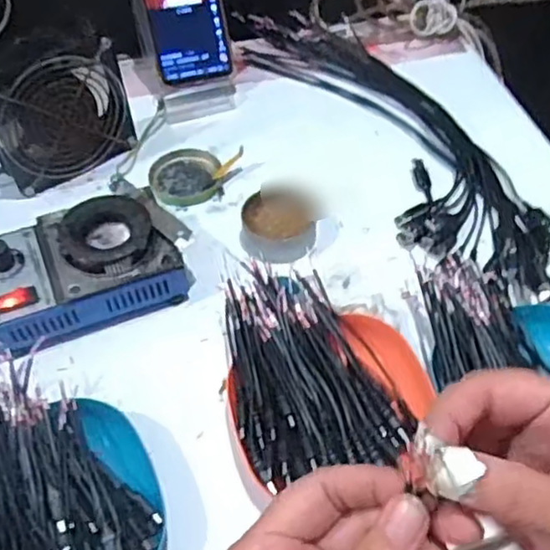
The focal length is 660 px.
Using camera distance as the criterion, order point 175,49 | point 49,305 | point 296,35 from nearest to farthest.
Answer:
point 49,305, point 175,49, point 296,35

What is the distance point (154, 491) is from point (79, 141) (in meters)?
0.335

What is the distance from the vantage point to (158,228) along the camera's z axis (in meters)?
0.534

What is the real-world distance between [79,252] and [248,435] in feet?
0.644

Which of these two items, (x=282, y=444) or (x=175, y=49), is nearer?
(x=282, y=444)

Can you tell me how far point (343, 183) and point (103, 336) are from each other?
0.259 m

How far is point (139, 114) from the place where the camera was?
2.226 feet

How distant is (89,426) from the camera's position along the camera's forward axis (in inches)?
17.71

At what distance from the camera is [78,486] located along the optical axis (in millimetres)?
425

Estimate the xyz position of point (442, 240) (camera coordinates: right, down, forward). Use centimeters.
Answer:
(14.4, -2.9, 56.6)

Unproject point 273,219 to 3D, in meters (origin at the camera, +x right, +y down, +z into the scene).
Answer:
(-0.001, -0.047, 0.578)

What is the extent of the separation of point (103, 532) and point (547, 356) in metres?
0.330

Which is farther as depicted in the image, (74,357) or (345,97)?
(345,97)

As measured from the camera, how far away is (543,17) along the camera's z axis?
1043 mm

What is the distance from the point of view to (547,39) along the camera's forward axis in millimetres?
1057

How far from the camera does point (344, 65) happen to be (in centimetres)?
72.8

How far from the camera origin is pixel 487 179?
0.610 m

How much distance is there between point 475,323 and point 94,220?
300mm

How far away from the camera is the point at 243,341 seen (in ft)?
1.545

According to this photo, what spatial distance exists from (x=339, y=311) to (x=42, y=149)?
0.980 ft

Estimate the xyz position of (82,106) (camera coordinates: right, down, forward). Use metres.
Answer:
(-0.167, -0.145, 0.607)

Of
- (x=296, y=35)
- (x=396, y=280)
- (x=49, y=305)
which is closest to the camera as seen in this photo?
(x=49, y=305)
